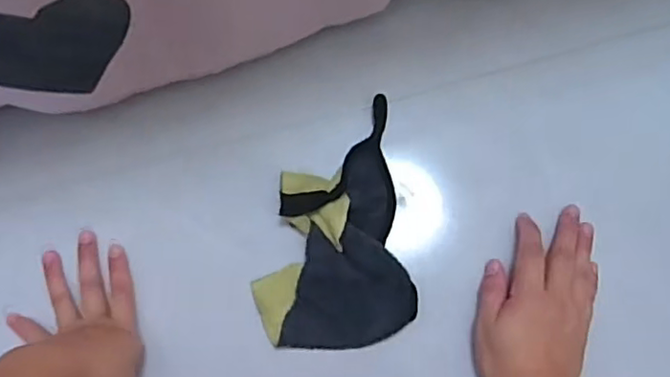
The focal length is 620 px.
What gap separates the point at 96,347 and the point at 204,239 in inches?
5.22

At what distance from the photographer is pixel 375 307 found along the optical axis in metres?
0.500

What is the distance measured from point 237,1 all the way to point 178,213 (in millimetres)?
182

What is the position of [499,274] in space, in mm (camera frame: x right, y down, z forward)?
(132, 69, 500)

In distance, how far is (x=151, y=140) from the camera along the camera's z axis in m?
0.532

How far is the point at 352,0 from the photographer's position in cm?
52.3

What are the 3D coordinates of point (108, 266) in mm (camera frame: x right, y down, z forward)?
(-188, 65, 514)

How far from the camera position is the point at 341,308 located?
1.643 ft

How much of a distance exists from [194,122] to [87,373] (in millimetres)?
225

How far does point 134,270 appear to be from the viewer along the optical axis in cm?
51.8

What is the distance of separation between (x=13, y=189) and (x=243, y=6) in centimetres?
25.1

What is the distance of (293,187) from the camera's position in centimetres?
51.5

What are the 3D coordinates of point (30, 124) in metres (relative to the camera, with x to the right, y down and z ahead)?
(-0.260, -0.054, 0.528)

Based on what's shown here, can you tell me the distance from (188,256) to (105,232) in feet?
0.242

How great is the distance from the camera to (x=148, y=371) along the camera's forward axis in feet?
1.637

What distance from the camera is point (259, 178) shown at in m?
0.528

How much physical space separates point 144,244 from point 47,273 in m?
0.080

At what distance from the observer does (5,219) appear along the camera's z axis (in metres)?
0.523
